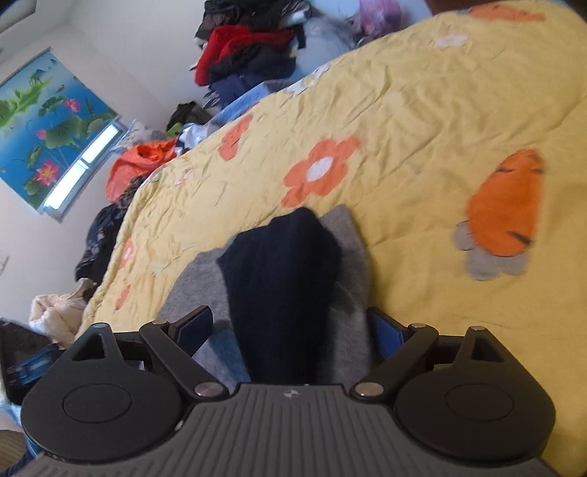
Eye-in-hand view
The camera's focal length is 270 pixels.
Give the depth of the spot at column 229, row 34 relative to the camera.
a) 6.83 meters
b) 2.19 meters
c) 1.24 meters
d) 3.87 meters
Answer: c)
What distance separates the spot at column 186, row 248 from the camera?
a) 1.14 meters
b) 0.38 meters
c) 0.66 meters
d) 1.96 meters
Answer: b)
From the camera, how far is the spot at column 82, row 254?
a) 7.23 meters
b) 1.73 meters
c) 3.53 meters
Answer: b)
